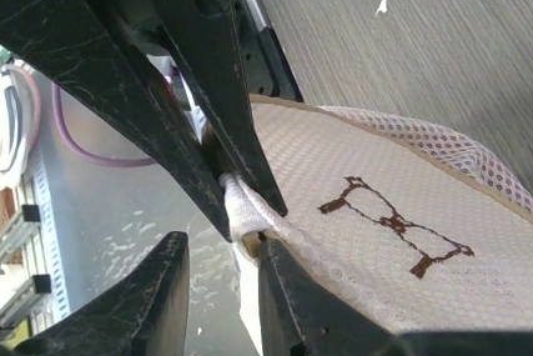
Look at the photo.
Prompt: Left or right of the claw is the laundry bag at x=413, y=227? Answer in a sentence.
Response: The answer is right.

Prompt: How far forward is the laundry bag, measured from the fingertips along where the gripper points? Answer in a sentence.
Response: I'd say 2.5 cm.

